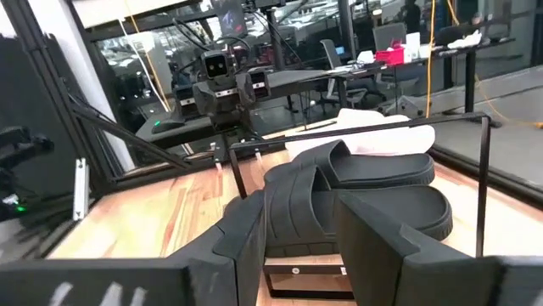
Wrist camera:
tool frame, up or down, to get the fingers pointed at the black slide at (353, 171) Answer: Down.
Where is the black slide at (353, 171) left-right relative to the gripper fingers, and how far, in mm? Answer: Right: 99 millimetres.
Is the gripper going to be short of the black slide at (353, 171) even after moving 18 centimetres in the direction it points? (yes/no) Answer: Yes.
